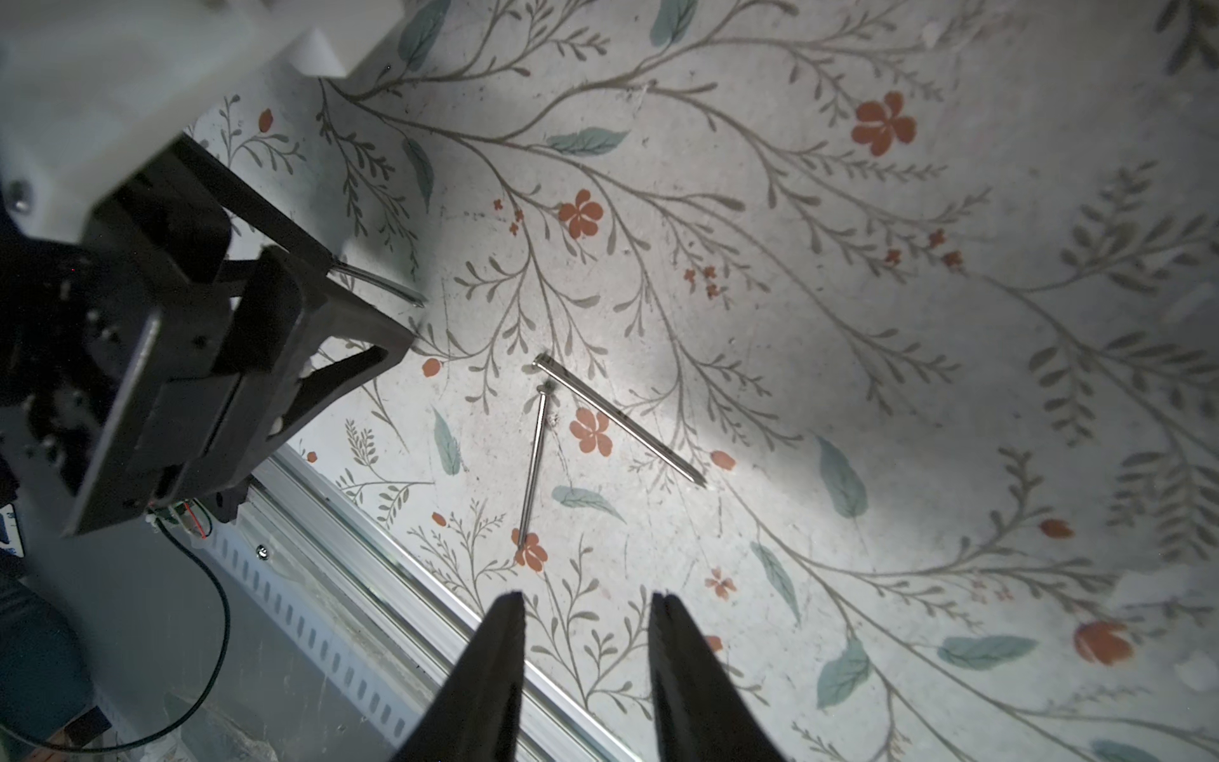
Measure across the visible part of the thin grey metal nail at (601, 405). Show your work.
Actual size ≈ 7.5 cm
Edges: (536, 357), (705, 482)
Apparent size = √((705 − 536)² + (482 − 357)²) = 210 px
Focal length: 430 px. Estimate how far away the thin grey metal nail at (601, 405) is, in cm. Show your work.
Depth = focal length × actual size / apparent size = 430 × 7.5 / 210 = 15.4 cm
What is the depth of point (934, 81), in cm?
10.7
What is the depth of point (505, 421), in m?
0.180
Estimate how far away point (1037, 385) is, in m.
0.111
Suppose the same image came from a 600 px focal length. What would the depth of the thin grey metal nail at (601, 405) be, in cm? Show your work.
Depth = focal length × actual size / apparent size = 600 × 7.5 / 210 = 21.4 cm
